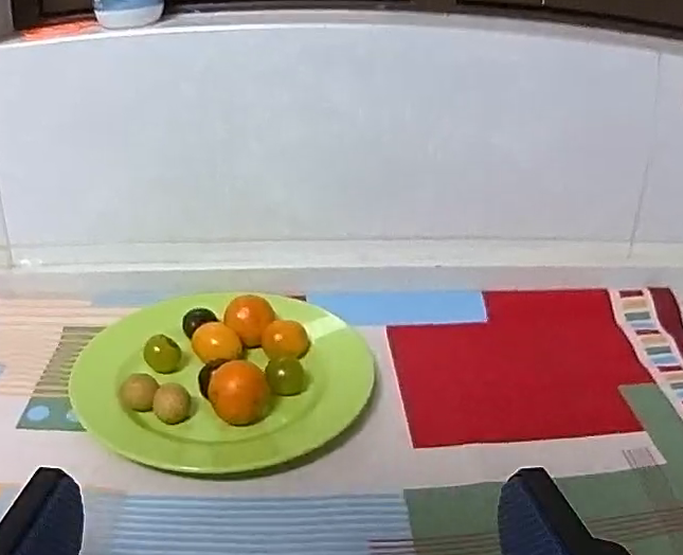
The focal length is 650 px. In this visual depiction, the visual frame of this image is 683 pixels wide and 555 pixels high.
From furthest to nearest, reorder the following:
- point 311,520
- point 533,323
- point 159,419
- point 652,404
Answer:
point 533,323, point 652,404, point 159,419, point 311,520

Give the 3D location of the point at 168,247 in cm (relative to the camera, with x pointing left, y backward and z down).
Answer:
(15.1, -55.7, -2.7)

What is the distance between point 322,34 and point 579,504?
0.385 metres

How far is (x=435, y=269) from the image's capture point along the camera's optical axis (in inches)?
22.36

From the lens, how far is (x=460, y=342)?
525mm

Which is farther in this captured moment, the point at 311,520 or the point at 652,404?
the point at 652,404

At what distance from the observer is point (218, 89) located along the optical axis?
498 mm

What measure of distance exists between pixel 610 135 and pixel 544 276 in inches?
5.62

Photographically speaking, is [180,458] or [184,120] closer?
[180,458]

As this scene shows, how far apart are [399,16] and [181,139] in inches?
8.30

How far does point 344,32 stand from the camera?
48.6 cm

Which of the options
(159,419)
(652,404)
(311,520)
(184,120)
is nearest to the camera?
(311,520)

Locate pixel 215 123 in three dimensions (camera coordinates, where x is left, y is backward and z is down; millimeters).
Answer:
(101, -512, -125)

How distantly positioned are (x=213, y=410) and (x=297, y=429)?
6.5cm

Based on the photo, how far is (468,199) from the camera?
559 millimetres

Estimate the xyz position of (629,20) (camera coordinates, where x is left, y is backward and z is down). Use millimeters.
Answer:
(-284, -558, -250)

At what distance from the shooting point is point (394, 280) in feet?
1.866

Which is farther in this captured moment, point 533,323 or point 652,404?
point 533,323

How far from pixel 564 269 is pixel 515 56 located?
0.650 feet

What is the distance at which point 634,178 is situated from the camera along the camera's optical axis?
560mm

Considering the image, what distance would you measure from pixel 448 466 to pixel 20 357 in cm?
34.9

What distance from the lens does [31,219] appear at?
53.4cm

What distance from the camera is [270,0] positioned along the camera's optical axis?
0.532 meters
